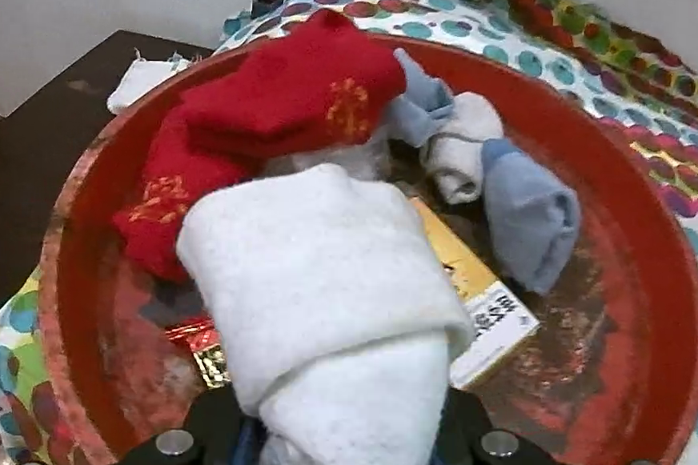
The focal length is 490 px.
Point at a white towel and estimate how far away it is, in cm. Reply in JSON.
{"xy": [330, 298], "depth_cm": 8.5}
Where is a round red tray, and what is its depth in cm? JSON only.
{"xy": [606, 389], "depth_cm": 20.1}
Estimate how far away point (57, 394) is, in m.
0.147
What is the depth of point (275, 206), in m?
0.098
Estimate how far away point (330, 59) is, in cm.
19.9
